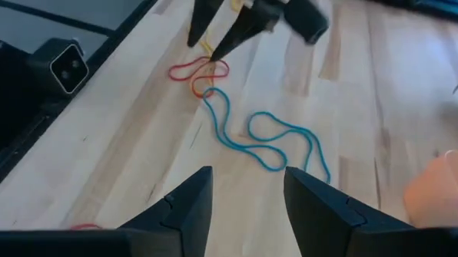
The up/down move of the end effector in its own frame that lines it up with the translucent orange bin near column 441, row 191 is 6.8 cm down.
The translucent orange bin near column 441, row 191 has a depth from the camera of 22.2 cm.
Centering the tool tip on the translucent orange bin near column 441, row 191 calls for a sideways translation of 18.0 cm to the right.
